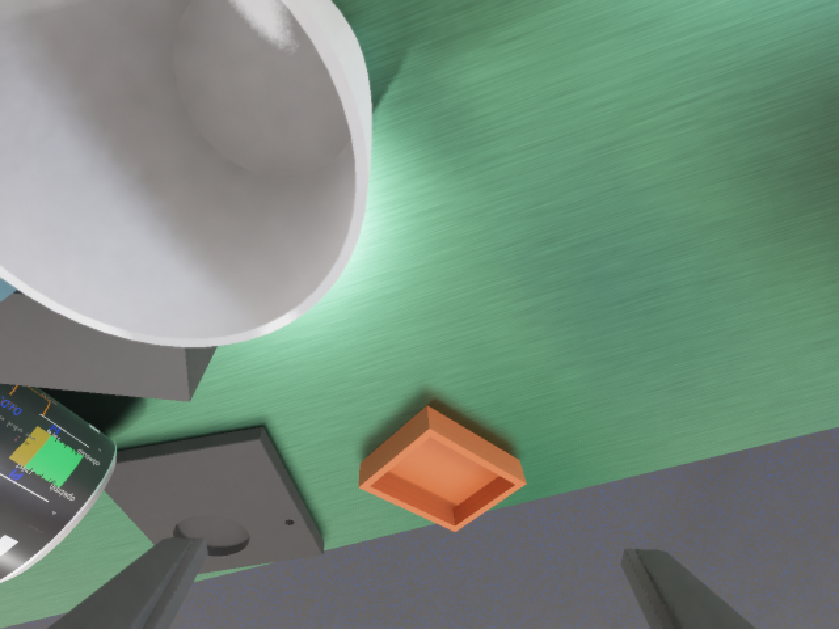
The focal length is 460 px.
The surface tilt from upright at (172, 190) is 2°.
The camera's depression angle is 56°.
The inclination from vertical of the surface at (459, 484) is 90°.
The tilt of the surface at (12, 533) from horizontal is 37°.
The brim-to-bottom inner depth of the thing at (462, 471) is 1.2 cm.
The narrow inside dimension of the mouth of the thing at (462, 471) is 5.2 cm.
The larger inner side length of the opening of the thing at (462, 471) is 6.8 cm.
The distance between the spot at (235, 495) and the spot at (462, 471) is 13.6 cm.
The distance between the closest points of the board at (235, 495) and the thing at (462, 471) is 4.4 cm.
